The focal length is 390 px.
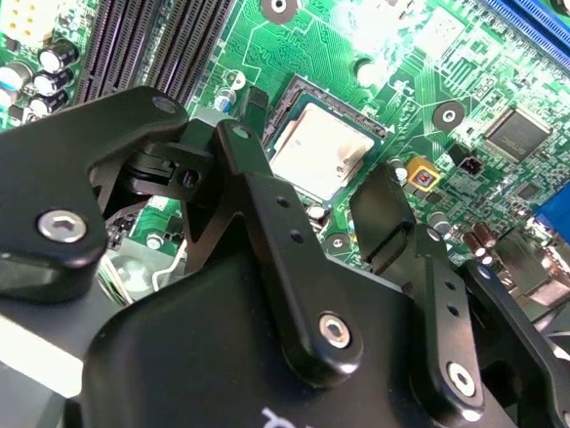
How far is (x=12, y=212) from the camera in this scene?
60mm

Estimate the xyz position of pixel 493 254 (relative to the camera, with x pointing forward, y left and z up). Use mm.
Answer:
(191, -104, -20)

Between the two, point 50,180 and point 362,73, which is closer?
point 50,180

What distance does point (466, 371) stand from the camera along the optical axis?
3.01 inches

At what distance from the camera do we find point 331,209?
0.174 meters

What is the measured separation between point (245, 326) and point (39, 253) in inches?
1.36

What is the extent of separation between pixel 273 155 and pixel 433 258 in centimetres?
7.3

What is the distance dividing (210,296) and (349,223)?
118mm

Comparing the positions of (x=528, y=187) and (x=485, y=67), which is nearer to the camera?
(x=485, y=67)

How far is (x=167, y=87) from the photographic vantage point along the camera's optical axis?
13.9cm

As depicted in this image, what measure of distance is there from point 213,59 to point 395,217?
8.4 centimetres

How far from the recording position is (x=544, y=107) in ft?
0.474

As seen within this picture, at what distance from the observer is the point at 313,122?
0.143 meters

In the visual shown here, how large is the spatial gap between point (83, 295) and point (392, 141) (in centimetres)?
12.5

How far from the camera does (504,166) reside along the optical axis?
0.160 metres

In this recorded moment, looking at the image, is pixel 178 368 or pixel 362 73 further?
pixel 362 73

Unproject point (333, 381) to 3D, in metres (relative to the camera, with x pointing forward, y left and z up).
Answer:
(0.064, -0.008, -0.028)

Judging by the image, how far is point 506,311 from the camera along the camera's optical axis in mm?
112

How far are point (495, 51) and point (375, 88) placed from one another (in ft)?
0.139

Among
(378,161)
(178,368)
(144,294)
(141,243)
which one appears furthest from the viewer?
(144,294)

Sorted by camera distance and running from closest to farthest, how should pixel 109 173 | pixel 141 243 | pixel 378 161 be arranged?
pixel 109 173
pixel 378 161
pixel 141 243

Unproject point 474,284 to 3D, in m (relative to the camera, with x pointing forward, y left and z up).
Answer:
(0.121, -0.060, -0.022)

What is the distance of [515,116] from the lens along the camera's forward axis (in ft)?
0.479
